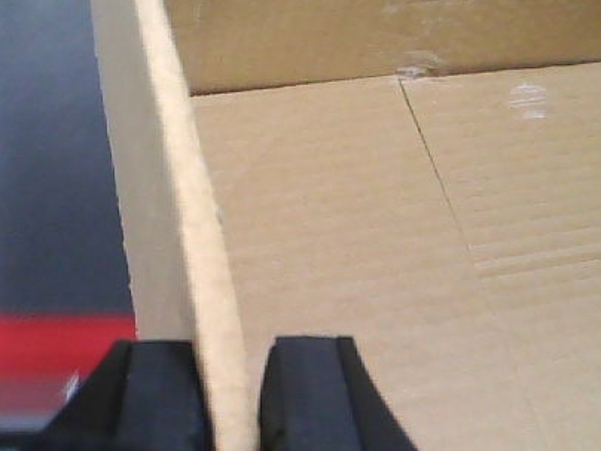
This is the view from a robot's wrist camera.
Input: Depth to the point at (445, 72), please. I need it in cm.
Output: 37.4
Input: Judging from the image, how far is the point at (441, 49) from the carton at (475, 298) (cm)?
Output: 11.8
Input: Please tell me the depth of the point at (380, 5) as seen from the camera. I need it in cm.
Output: 31.9
